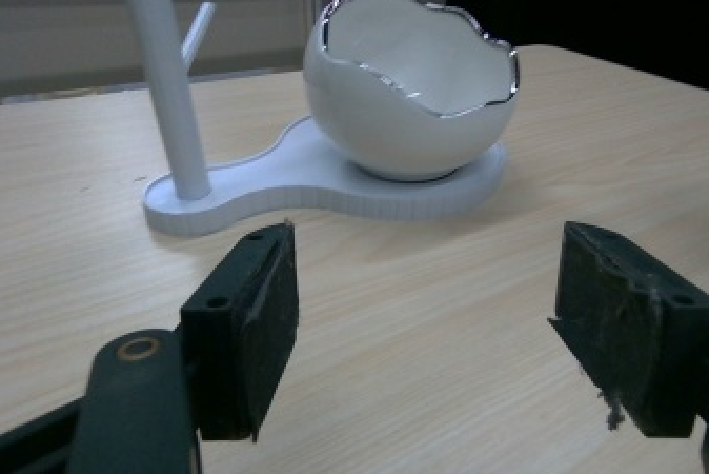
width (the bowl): 119 mm
